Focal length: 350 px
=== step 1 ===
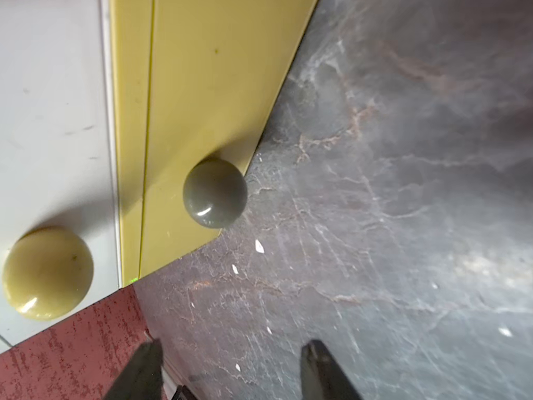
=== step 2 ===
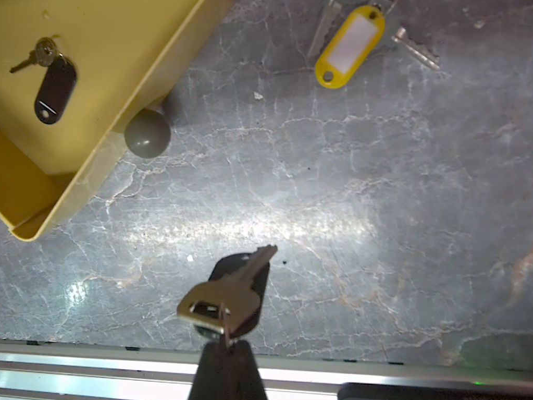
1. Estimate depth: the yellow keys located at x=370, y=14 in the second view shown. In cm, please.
Maybe 20.2 cm.
